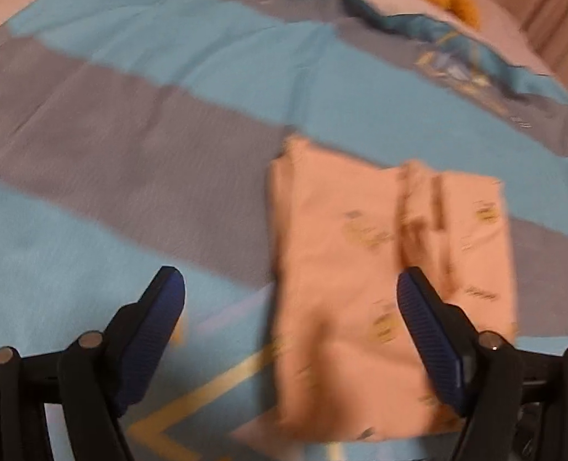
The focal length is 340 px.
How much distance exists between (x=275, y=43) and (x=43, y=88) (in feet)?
0.922

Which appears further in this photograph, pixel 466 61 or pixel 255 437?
pixel 466 61

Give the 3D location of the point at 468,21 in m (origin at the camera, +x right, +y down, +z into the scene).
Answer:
(0.493, -0.538, 0.669)

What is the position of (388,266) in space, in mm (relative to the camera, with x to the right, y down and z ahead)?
(76, 28, 241)

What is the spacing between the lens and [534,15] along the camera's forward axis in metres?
1.001

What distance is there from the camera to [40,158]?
0.205 m

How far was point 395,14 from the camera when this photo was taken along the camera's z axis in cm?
50.8

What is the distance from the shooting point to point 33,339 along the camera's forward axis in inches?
5.80

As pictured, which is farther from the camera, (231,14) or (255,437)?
(231,14)

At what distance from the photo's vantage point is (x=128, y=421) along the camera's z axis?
147 millimetres

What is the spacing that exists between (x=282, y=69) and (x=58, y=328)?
34.2 cm

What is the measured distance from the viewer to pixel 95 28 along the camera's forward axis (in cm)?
29.7

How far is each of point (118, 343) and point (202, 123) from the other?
239 mm

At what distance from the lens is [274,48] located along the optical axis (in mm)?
375

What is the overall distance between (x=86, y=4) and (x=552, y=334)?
27.15 inches

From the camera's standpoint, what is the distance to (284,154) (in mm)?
283

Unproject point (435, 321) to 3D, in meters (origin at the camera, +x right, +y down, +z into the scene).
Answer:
(0.041, 0.026, 0.085)

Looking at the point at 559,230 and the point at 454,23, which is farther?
the point at 454,23

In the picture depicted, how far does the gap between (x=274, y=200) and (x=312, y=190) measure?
31 millimetres

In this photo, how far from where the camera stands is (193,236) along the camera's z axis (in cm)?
22.1

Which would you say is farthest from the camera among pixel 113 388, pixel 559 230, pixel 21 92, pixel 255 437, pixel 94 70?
pixel 559 230

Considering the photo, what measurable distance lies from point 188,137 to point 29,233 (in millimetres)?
150

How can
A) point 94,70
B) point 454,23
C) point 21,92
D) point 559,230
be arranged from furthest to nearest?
point 454,23, point 559,230, point 94,70, point 21,92
